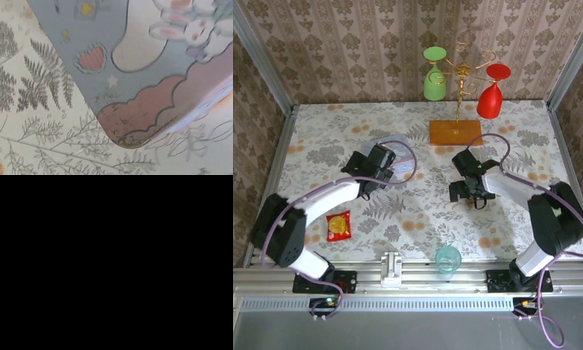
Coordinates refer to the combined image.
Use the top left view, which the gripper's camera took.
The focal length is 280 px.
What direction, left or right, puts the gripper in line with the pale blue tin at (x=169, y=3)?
right
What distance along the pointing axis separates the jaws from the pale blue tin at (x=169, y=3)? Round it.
approximately 6 cm
